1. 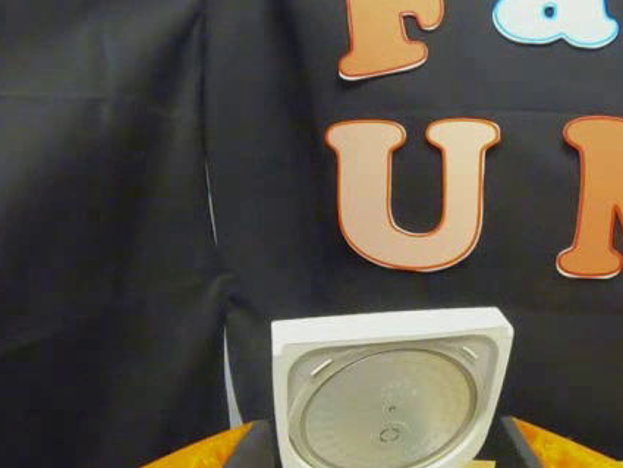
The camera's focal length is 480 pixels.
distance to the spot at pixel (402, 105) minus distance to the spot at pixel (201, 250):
-0.163m
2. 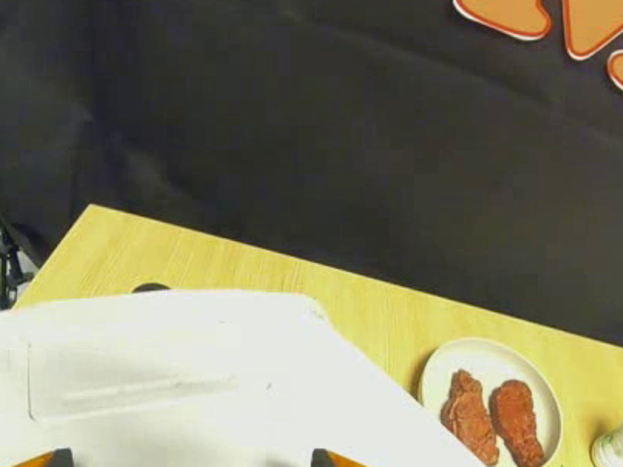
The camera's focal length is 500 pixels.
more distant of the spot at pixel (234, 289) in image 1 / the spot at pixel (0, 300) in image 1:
the spot at pixel (234, 289) in image 1
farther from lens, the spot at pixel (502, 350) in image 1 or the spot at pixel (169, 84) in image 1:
the spot at pixel (169, 84) in image 1
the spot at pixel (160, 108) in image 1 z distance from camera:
0.884m
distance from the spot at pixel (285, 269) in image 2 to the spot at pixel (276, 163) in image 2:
0.171m
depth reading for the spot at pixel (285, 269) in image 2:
0.656m
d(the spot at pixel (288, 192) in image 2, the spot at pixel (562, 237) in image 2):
0.423m
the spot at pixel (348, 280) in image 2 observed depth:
0.671m
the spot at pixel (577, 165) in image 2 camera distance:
0.604m
